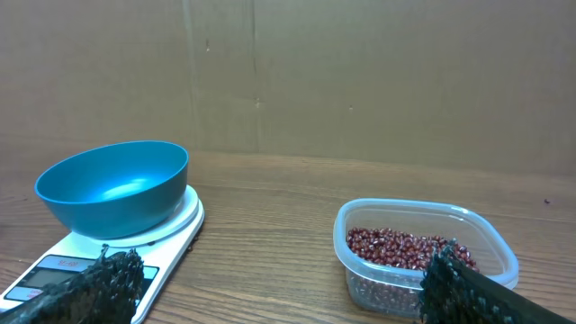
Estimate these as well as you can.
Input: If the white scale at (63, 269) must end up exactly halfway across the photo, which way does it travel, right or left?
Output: right
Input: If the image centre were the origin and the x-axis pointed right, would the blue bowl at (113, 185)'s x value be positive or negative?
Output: negative
